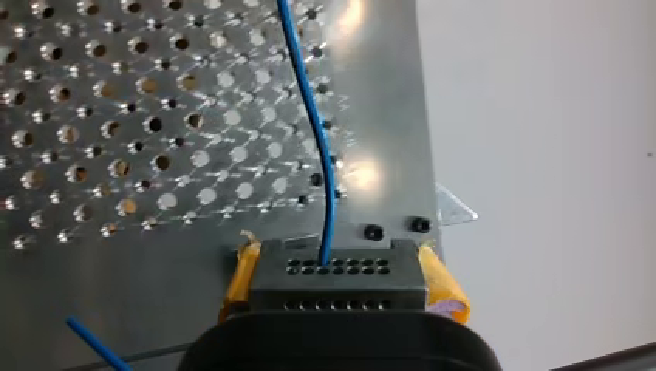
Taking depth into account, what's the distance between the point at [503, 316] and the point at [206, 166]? 22.6cm
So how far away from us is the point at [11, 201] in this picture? 22.7cm
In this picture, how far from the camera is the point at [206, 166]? 24.7cm
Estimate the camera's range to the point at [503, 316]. 32.6cm
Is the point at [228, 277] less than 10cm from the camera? no
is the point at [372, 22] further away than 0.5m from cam no
